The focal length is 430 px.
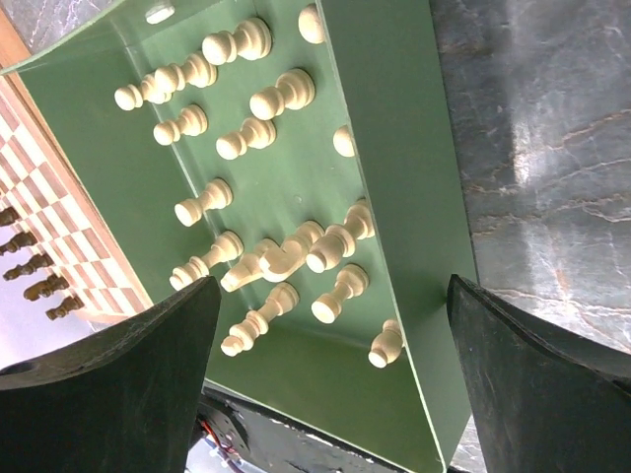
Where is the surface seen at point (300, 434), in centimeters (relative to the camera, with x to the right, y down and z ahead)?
(-1.3, 17.9, 38.5)

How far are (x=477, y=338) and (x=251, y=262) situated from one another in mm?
148

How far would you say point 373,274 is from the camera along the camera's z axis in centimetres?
20.3

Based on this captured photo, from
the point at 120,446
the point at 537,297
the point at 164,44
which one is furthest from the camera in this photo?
the point at 164,44

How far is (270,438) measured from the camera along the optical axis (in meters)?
0.439

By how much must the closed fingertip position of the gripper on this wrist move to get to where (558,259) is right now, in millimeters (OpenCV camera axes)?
(84, -9, 2)

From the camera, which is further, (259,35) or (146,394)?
(259,35)

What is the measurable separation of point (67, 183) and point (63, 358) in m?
0.309

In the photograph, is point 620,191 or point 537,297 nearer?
point 620,191

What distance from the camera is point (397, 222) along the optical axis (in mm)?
127

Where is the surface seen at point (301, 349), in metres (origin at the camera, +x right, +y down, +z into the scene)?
(-0.008, 0.066, 0.251)

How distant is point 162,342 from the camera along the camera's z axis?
0.102 metres

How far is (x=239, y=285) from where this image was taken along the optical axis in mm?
240

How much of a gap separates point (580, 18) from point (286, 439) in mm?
409

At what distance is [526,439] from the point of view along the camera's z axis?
0.087m

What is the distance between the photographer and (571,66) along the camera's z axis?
0.391ft

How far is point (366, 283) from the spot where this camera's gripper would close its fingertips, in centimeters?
5.8

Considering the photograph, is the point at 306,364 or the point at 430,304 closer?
the point at 430,304

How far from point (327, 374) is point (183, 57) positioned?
0.179m

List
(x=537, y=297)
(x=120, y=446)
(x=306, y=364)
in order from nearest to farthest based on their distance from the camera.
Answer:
(x=120, y=446) < (x=537, y=297) < (x=306, y=364)

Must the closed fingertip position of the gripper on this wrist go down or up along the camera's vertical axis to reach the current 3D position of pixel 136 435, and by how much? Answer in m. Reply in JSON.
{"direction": "down", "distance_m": 0.023}

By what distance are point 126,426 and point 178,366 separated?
27 millimetres

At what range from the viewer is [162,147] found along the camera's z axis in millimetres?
254

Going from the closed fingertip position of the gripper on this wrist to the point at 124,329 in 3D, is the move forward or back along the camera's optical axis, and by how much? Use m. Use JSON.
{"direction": "back", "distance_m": 0.050}

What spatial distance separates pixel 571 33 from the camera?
0.378 ft

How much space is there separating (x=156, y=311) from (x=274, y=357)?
0.152 metres

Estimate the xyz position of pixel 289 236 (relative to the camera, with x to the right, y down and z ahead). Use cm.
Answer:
(-1.4, 0.0, 23.1)
